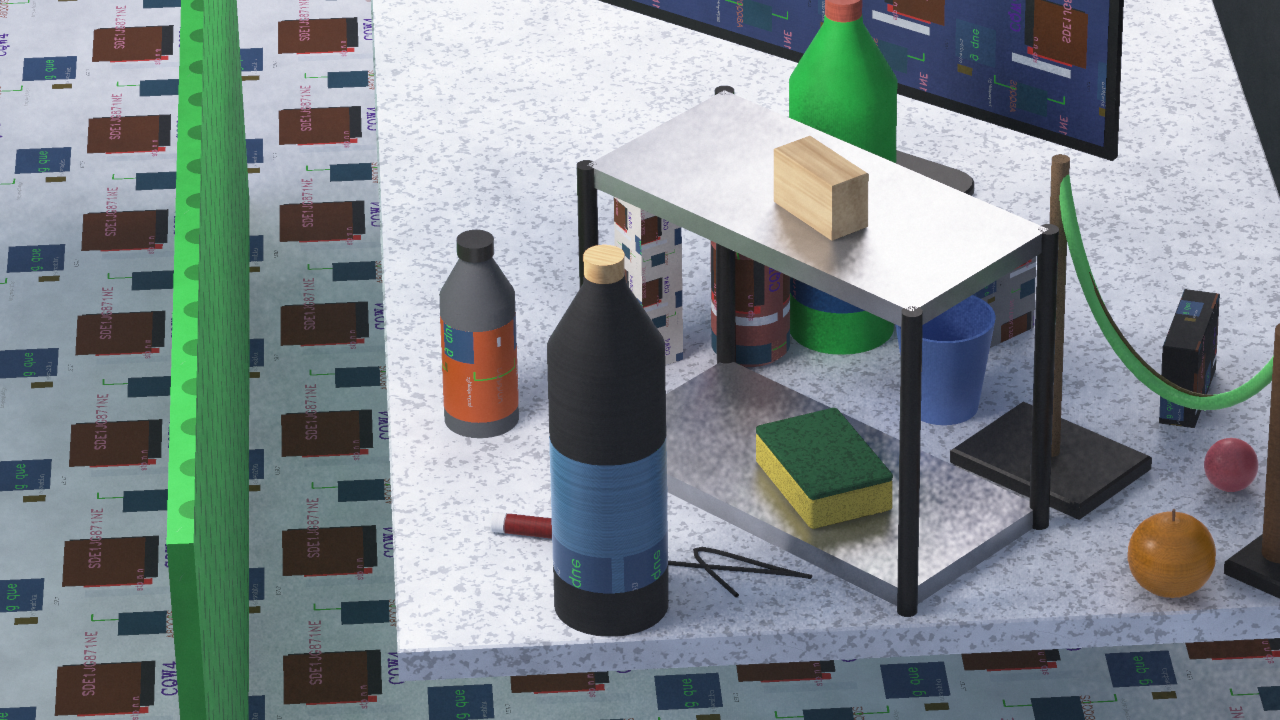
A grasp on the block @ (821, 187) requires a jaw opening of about 0.06 m.
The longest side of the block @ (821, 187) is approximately 0.09 m.
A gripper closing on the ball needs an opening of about 0.04 m.
